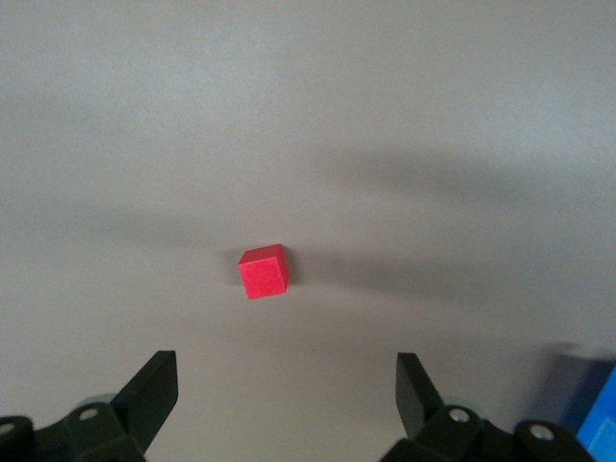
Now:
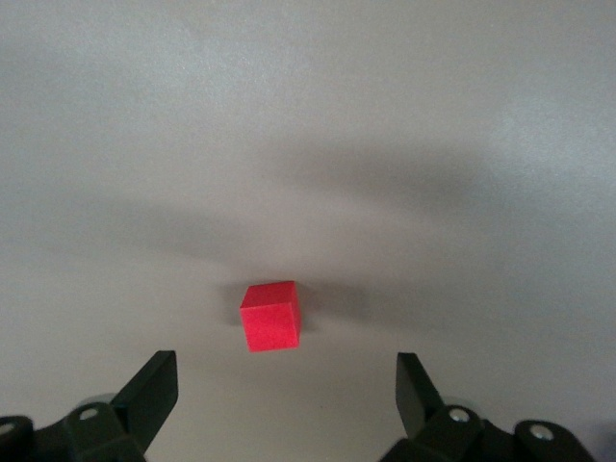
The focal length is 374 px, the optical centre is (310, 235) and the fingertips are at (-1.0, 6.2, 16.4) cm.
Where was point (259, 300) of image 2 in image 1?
[253, 258]
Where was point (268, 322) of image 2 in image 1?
[261, 273]
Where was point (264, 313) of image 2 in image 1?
[257, 267]
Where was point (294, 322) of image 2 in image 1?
[281, 272]
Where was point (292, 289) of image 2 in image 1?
[280, 249]
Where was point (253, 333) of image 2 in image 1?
[250, 283]
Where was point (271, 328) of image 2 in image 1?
[264, 278]
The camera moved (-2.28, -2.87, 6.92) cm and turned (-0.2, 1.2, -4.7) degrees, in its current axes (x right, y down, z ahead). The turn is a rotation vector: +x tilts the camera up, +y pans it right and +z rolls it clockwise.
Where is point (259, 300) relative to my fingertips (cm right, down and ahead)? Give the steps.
In image 1: (253, 258)
Lens distortion: small
With the camera's turn undone = (253, 258) rotated by (0.2, -1.2, 4.7) degrees = (243, 252)
Parallax in y = 252 - 300 = -48 px
Pixels from centre = 252 - 235 = 17 px
Depth = (focal length * move down - pixels from centre * move ahead) / parallax = (374 * (-2.87) - 17 * 6.92) / (-48) = (-1073.38 - 117.64) / (-48) = -1191.02 / (-48) = 24.8 cm
Right of the camera = (x - centre x) * depth / focal length = (259 - 310) * 24.8 / 374 = -3.4 cm
Down from the camera = (y - centre y) * depth / focal length = (300 - 235) * 24.8 / 374 = 4.3 cm
Offset = (right, down, depth) - fingertips = (-3.4, 4.3, 24.8) - (-1.0, 6.2, 16.4) = (-2.4, -1.9, 8.4) cm
Between the fingers? no
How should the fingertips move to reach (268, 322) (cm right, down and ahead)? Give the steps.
In image 1: (261, 273)
Lens distortion: small
With the camera's turn undone = (261, 273) rotated by (0.2, -1.2, 4.7) degrees = (250, 267)
Parallax in y = 267 - 322 = -55 px
Pixels from centre = 267 - 235 = 32 px
Depth = (focal length * move down - pixels from centre * move ahead) / parallax = (374 * (-2.87) - 32 * 6.92) / (-55) = (-1073.38 - 221.44) / (-55) = -1294.82 / (-55) = 23.5 cm
Right of the camera = (x - centre x) * depth / focal length = (268 - 310) * 23.5 / 374 = -2.6 cm
Down from the camera = (y - centre y) * depth / focal length = (322 - 235) * 23.5 / 374 = 5.5 cm
Offset = (right, down, depth) - fingertips = (-2.6, 5.5, 23.5) - (-1.0, 6.2, 16.4) = (-1.6, -0.7, 7.1) cm
Between the fingers? no
